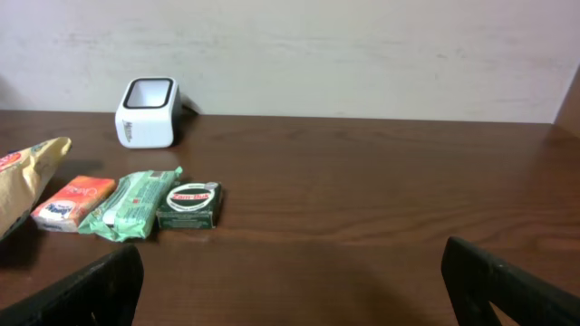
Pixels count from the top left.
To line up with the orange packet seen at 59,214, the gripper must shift left.
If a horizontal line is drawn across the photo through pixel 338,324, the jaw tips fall above it.
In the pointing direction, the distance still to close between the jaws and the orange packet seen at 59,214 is 18 centimetres.
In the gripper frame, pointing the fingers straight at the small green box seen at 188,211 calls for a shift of 11 centimetres left and 11 centimetres down.
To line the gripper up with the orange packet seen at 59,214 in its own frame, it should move 24 centimetres left and 11 centimetres down.
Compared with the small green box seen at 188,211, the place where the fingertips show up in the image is lower.
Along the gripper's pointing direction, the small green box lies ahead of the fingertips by 20 centimetres.
